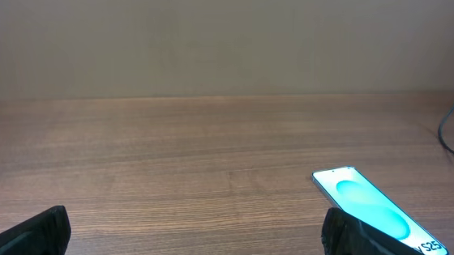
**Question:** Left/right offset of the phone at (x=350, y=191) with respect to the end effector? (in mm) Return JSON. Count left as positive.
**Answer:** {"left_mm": -195}

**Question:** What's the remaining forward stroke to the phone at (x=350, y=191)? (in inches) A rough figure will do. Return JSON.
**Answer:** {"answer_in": 8}

